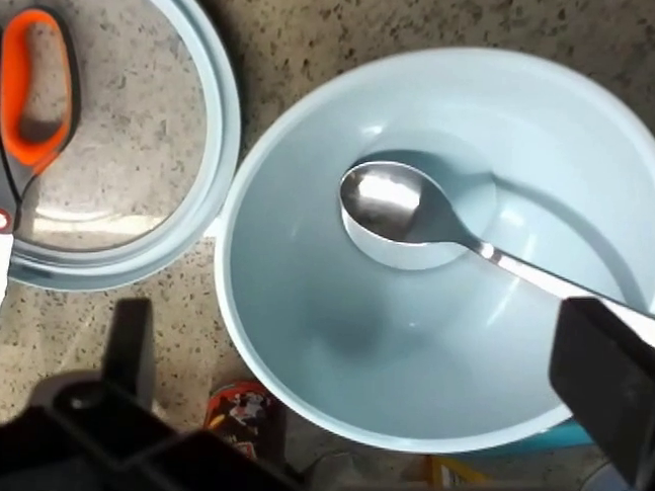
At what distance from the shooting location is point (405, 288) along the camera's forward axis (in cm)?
39.2

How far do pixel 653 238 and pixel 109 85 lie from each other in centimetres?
25.0

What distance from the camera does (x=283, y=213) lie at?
0.342 meters

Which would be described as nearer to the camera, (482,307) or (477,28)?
(477,28)

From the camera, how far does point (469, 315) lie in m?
0.381

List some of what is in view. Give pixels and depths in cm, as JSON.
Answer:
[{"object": "spoon", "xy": [522, 269], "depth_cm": 34.1}, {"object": "bowl", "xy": [298, 224], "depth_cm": 35.8}, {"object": "round lid", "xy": [219, 133], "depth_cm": 35.9}]

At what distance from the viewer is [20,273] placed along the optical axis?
38.9cm

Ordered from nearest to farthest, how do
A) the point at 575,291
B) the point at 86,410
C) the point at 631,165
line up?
the point at 86,410 < the point at 631,165 < the point at 575,291

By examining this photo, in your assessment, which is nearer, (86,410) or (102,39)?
(86,410)

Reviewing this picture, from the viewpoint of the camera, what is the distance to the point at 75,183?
1.245 ft

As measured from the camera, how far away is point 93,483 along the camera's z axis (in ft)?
0.330

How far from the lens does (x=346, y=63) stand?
357 mm

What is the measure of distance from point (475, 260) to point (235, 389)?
0.492 feet

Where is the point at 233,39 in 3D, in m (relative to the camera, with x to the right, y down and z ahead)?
(-0.045, -0.098, 0.351)

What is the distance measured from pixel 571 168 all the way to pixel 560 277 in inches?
1.84

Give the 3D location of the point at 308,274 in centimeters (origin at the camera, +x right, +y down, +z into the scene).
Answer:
(-1.0, 1.4, 36.8)

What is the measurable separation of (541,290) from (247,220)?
14.3 cm

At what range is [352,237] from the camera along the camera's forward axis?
0.391 m
